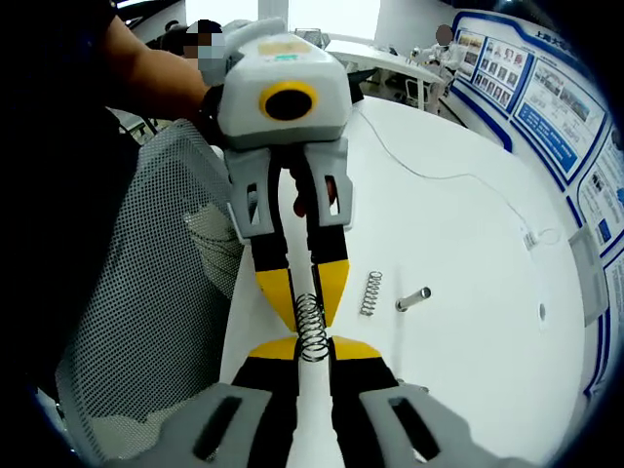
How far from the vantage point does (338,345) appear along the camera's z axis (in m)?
0.10

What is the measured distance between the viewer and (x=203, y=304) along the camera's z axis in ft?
0.69

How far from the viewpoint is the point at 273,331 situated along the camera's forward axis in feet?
0.66

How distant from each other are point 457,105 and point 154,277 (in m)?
4.11

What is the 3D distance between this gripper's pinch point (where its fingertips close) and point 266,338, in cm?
10.1

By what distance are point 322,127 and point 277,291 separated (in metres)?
0.10

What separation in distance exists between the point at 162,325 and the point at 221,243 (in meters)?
0.13

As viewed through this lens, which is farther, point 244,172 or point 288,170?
point 288,170

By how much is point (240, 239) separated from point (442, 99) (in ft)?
14.46

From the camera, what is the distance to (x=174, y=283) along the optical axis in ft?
0.58

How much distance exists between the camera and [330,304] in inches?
4.97

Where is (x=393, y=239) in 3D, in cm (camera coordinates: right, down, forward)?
(10.7, -0.3, 27.1)

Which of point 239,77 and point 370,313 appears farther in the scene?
point 370,313

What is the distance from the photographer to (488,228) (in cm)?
29.9

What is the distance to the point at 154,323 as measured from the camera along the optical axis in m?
0.15

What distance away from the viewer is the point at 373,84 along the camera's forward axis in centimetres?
251.5

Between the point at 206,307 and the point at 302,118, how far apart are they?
0.23 m

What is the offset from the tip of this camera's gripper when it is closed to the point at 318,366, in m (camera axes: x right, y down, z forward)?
(-0.001, 0.068, 0.062)

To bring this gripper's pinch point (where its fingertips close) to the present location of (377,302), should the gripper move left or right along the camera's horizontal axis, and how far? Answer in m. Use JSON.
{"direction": "right", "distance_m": 0.068}

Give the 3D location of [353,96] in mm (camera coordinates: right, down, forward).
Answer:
(111, -427, 491)

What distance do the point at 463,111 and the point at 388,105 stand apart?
10.628 ft

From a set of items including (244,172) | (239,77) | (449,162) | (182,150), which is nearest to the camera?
(239,77)

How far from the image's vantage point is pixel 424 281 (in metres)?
0.24

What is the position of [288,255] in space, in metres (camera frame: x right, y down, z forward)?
(-0.033, 0.018, 0.249)

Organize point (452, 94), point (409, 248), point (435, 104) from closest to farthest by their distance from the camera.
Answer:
point (409, 248) → point (435, 104) → point (452, 94)

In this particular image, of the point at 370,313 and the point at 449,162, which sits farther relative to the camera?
the point at 449,162

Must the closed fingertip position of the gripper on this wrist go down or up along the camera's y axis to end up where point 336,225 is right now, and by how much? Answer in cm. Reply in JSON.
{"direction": "up", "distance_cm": 7.1}
